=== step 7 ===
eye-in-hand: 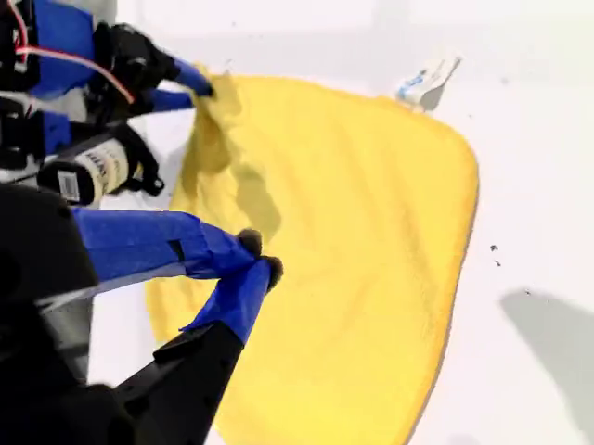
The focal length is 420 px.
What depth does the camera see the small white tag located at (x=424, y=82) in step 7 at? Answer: The depth is 23.8 cm.
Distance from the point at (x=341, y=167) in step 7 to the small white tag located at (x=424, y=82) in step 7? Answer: About 7.5 cm, straight-line.
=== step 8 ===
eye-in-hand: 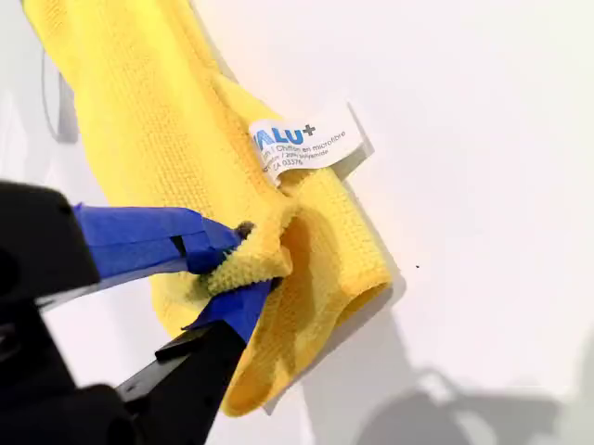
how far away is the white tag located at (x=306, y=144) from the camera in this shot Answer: Its depth is about 13.1 cm.
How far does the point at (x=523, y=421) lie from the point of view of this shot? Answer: That's 11.3 cm.
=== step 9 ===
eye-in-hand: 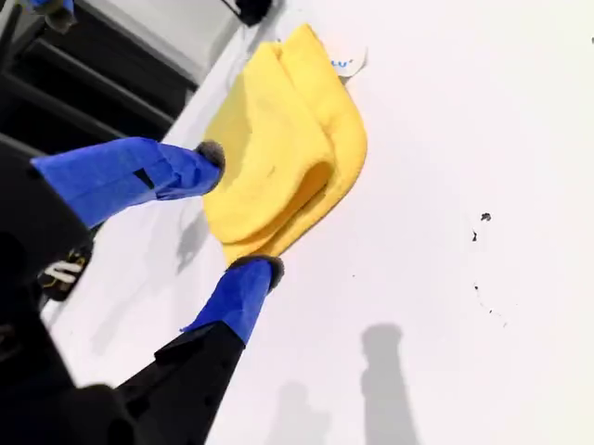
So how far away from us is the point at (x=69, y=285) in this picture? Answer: 59.2 cm or so.
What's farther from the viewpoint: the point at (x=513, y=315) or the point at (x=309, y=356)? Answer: It's the point at (x=309, y=356).
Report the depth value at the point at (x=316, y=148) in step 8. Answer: Maybe 13.1 cm.
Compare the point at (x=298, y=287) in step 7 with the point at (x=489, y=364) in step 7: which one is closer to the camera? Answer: The point at (x=489, y=364) in step 7 is closest.
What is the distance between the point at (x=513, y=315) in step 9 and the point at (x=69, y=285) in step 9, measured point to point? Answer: Roughly 60.9 cm in a straight line.
